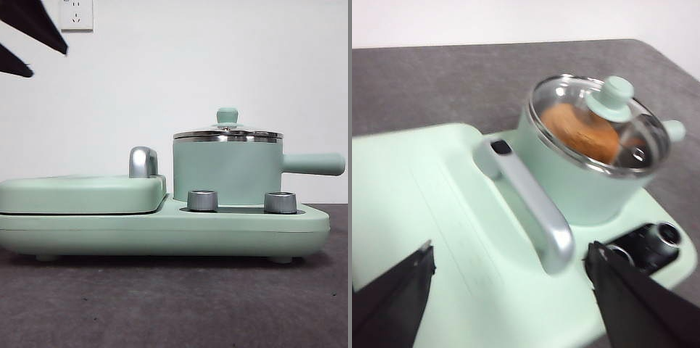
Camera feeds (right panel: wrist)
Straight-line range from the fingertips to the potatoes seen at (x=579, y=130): 23.9 cm.
